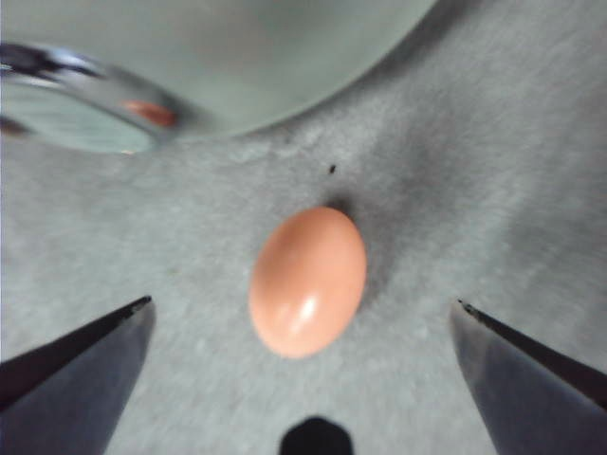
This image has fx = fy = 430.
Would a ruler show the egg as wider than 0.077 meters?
No
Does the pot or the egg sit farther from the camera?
The egg
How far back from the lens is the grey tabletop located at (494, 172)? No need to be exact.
0.17 meters
